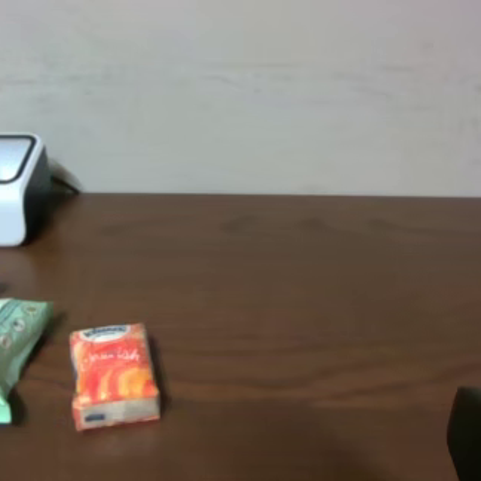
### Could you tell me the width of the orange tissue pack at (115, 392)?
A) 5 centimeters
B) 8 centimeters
A

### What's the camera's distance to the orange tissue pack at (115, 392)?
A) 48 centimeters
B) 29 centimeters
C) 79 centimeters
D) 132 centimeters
B

